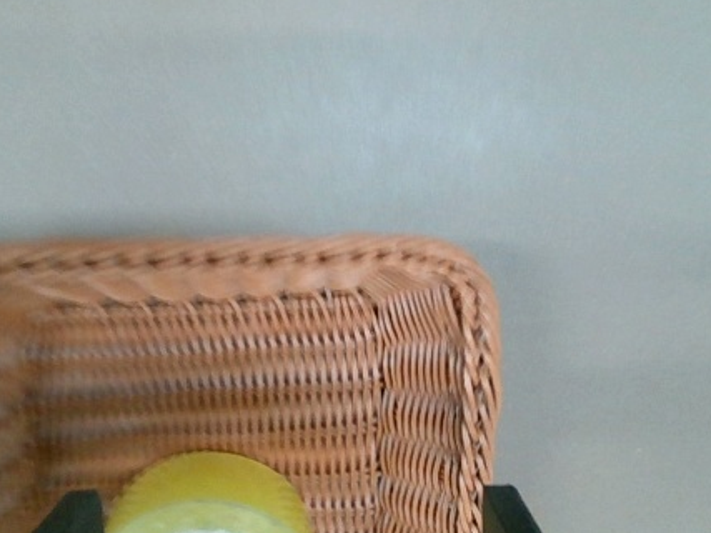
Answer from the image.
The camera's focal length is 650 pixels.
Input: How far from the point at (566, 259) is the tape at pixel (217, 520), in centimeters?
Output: Roughly 20.9 centimeters
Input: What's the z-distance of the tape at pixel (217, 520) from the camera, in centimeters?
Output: Roughly 27.0 centimeters
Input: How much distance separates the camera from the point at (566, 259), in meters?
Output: Roughly 0.331 meters
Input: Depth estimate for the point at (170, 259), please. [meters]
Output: Roughly 0.250 meters
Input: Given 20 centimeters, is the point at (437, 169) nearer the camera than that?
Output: No
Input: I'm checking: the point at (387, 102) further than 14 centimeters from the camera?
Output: Yes
